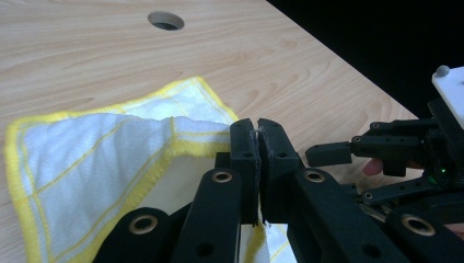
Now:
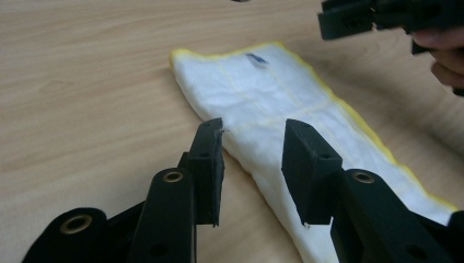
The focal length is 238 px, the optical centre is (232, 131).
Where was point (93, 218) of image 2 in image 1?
on the gripper
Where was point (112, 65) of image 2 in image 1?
[9, 111]
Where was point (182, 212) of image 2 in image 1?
on the gripper
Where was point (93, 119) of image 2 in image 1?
out of view
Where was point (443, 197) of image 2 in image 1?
hidden
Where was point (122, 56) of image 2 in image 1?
[23, 100]
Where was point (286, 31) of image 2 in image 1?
[217, 60]
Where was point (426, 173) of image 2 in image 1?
hidden
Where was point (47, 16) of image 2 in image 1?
out of view
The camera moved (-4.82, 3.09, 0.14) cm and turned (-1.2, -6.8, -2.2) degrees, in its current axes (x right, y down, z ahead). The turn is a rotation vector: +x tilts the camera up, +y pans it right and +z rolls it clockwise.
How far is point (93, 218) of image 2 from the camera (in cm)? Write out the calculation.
In image 1: it moves with the camera, so can't triangulate
Depth by eye ≈ 6.1 cm
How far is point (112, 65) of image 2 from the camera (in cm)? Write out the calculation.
In image 1: (9, 111)
Lens distortion: small
Without the rotation = (9, 111) rotated by (1.2, 6.8, 2.2) degrees = (57, 101)
Shift in x = 57 - 112 = -55 px
Pixels from centre = 57 - 232 = -175 px
Depth = (focal length · move right - pixels from centre · move ahead) / shift = (238 · (-4.82) - (-175) · 0.14) / (-55) = (-1147.16 - (-24.5)) / (-55) = -1122.66 / (-55) = 20.4 cm
